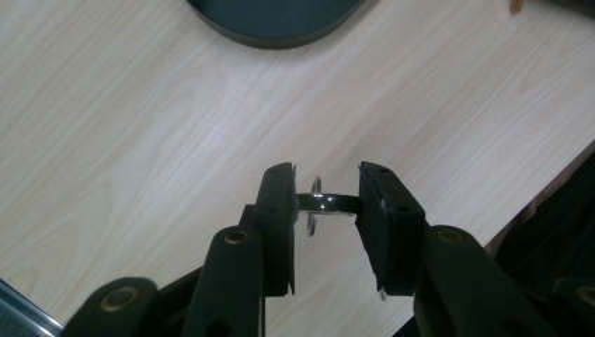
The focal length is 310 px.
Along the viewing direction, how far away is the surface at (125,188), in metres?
~0.230 m.
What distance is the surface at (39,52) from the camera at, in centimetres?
~21.6 cm.
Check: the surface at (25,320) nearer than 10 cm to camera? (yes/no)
No.
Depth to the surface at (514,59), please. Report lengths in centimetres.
~23.0 cm.
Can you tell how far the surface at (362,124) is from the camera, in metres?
~0.232 m.
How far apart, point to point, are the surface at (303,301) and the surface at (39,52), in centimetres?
~27.1 cm.
